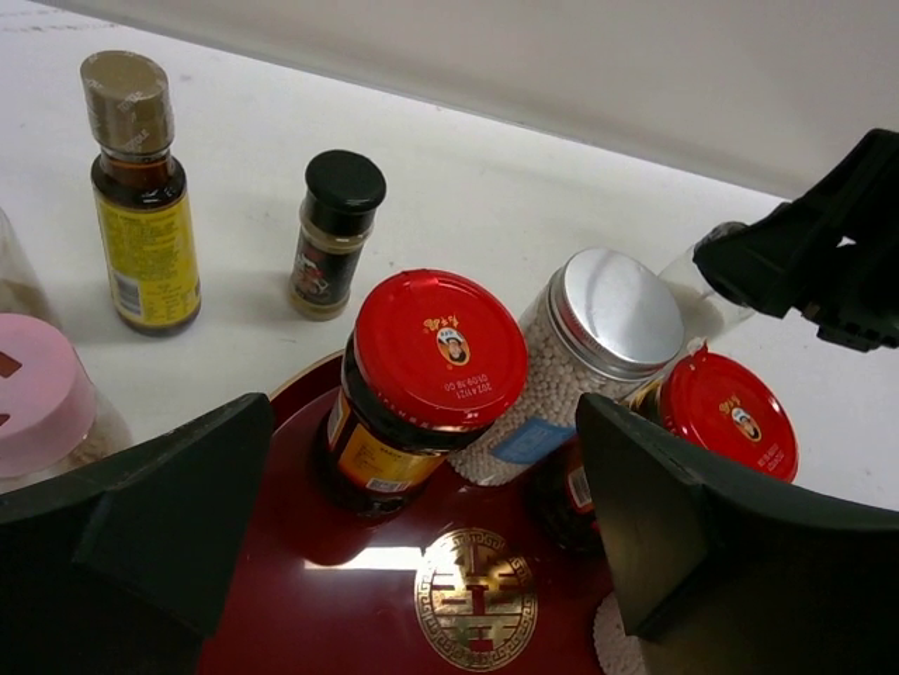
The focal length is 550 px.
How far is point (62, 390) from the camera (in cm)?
17.8
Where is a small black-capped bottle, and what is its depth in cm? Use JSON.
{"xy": [344, 183], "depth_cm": 27.2}
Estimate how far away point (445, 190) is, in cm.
45.2
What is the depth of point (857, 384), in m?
0.51
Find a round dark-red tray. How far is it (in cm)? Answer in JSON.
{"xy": [323, 598], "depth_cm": 26.6}
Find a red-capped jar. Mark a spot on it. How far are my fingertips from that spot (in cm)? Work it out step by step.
Where the fingertips would meet: at (421, 406), depth: about 14.9 cm
Red-capped jar: at (436, 357), depth: about 19.4 cm
Forward = object depth - fingertip depth = 19.4 - 14.9 = 4.5 cm
Right of the fingertips: about 0.4 cm
Down from the fingertips: about -1.2 cm
Distance = sqrt(forward^2 + right^2 + down^2) = sqrt(4.5^2 + 0.4^2 + (-1.2)^2) = 4.7 cm
